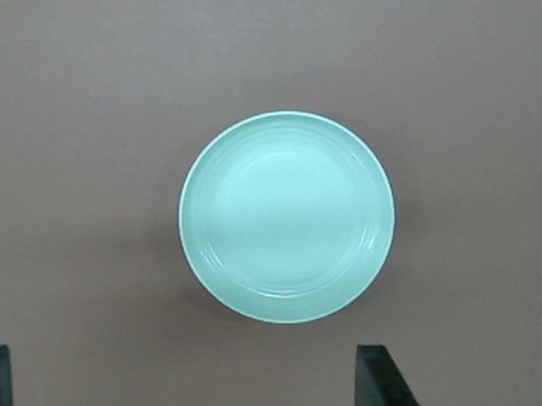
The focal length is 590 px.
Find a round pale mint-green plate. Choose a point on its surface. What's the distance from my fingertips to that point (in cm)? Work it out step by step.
Where the fingertips would meet: at (184, 357), depth ≈ 16.4 cm
Round pale mint-green plate: at (285, 202), depth ≈ 55.5 cm
Forward = object depth − fingertip depth = 55.5 − 16.4 = 39.1 cm
Right of the fingertips ≈ 7.1 cm
Down from the fingertips ≈ -0.1 cm
Distance = √(forward² + right² + down²) = √(39.1² + 7.1² + (-0.1)²) = 39.7 cm
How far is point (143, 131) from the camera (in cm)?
55.9
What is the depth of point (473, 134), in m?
0.553
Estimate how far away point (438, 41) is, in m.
0.548
